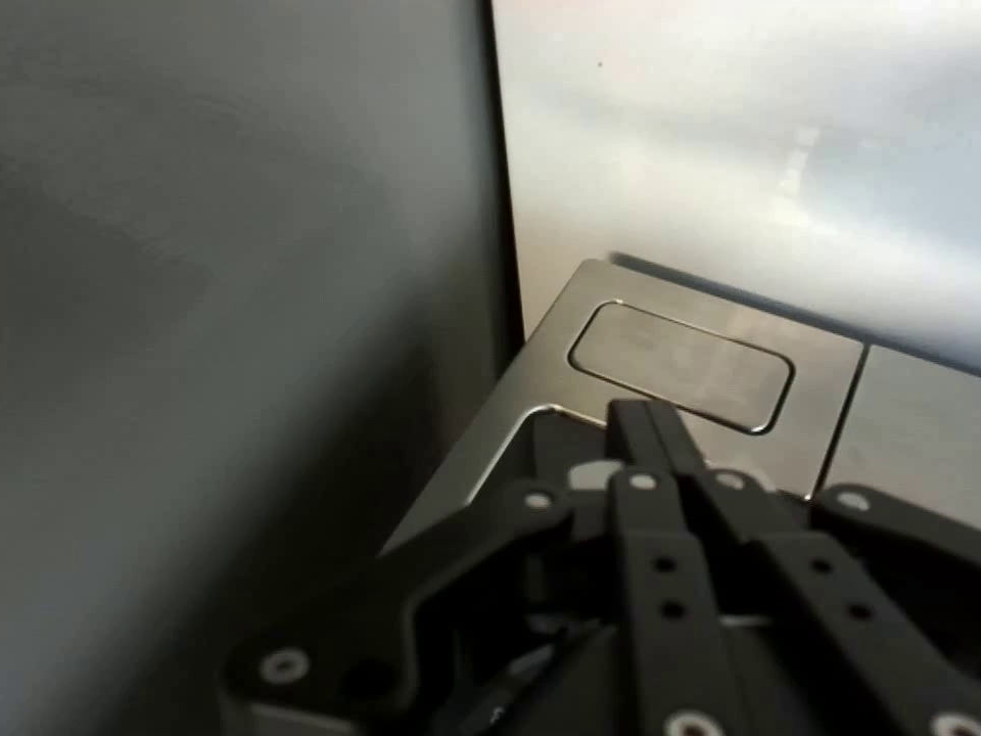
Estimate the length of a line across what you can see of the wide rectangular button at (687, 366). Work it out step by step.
Real size ≈ 6.4 cm
Endpoints: (586, 328), (781, 401)
Apparent size = √((781 - 586)² + (401 - 328)²) = 208 px
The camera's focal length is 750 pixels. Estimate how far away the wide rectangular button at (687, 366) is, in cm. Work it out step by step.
Distance = focal length · real size / apparent size = 750 · 6.4 / 208 = 23.1 cm
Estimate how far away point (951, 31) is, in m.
0.171
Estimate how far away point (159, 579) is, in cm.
23.2
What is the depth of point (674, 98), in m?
0.219
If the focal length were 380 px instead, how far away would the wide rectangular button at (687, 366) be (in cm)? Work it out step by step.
Distance = focal length · real size / apparent size = 380 · 6.4 / 208 = 11.7 cm
